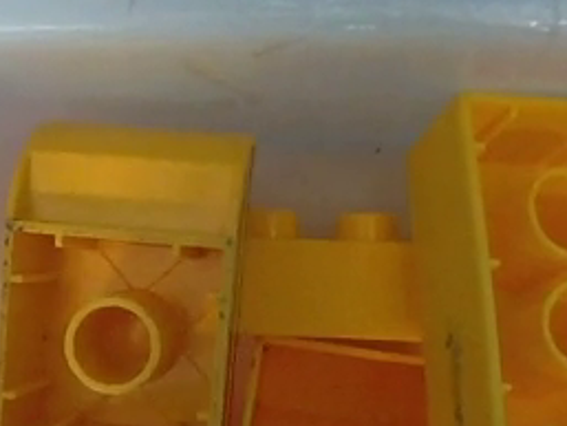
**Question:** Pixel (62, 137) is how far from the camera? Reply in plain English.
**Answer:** 4.7 inches.

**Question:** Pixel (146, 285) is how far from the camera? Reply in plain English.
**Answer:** 4.6 inches.

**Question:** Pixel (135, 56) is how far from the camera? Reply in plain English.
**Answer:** 3.9 inches.

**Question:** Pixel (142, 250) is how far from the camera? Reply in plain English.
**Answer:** 4.6 inches.

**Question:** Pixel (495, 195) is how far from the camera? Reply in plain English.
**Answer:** 4.6 inches.

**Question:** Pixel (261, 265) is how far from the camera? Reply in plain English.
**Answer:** 5.3 inches.

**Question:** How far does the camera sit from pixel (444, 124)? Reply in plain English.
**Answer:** It's 4.8 inches away.

